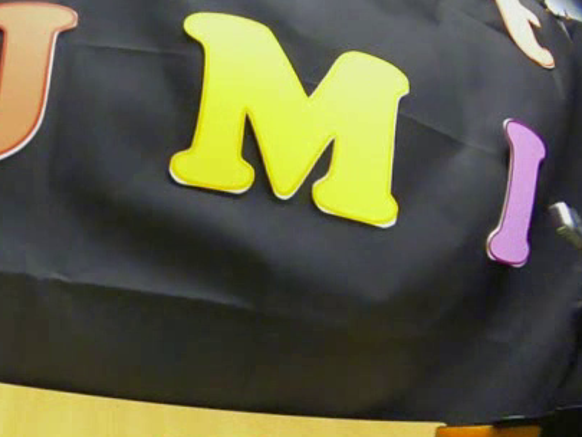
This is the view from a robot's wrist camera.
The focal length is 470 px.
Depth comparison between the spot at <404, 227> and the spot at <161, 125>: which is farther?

I'd go with the spot at <404, 227>.

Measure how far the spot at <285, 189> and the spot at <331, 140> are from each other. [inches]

Just about 4.4 inches.

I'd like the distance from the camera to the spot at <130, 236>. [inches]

Its depth is about 22.0 inches.

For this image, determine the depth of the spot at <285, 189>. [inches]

The spot at <285, 189> sits about 25.0 inches away.

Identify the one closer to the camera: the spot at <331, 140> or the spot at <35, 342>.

Closer: the spot at <35, 342>

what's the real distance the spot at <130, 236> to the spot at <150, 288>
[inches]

3.2 inches

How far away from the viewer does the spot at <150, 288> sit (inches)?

It's 22.6 inches away.

